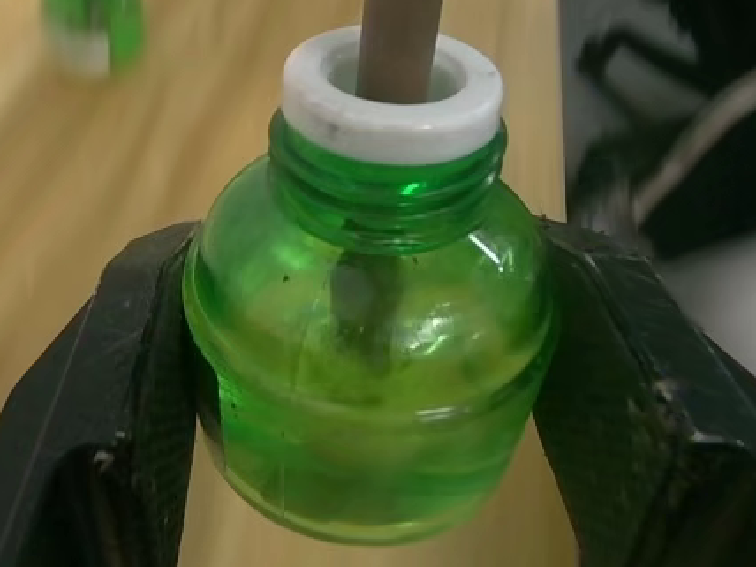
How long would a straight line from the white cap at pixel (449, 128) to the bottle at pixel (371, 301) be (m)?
0.019 meters
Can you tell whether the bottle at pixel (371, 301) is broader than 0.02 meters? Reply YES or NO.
YES
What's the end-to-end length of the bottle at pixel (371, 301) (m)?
0.057 meters
